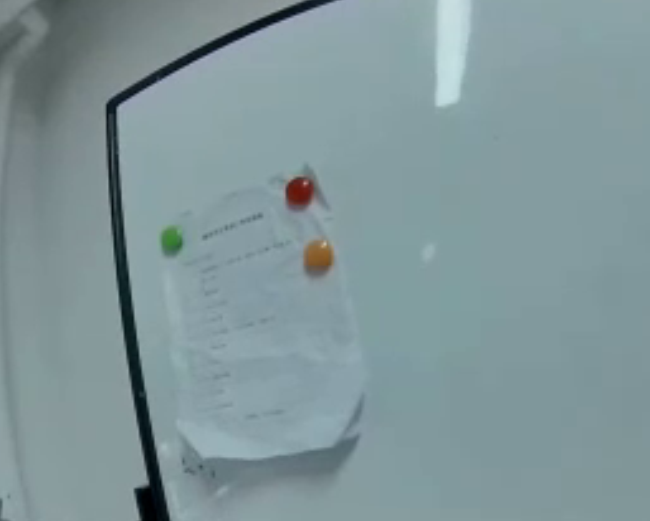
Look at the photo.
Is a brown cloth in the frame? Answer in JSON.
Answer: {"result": false}
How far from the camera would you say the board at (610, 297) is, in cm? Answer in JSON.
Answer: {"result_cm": 33.2}
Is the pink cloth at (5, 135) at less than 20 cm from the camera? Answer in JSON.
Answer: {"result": null}
